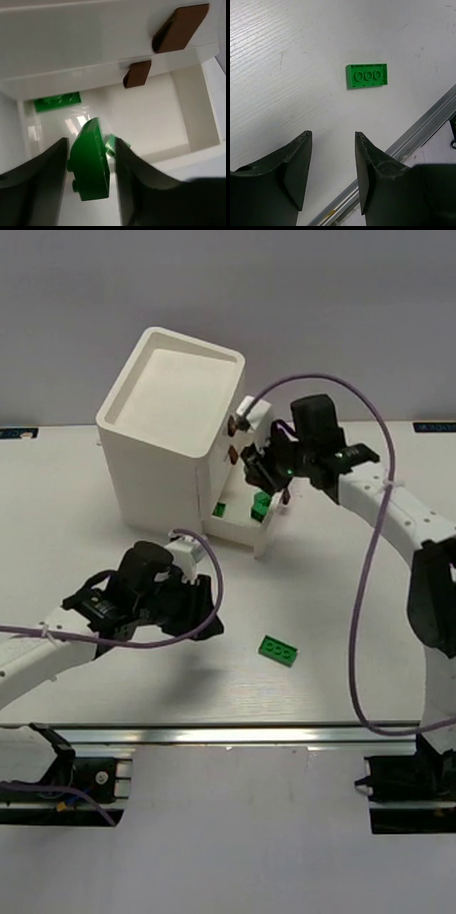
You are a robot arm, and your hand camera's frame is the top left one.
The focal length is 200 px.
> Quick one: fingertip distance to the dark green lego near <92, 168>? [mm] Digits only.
23
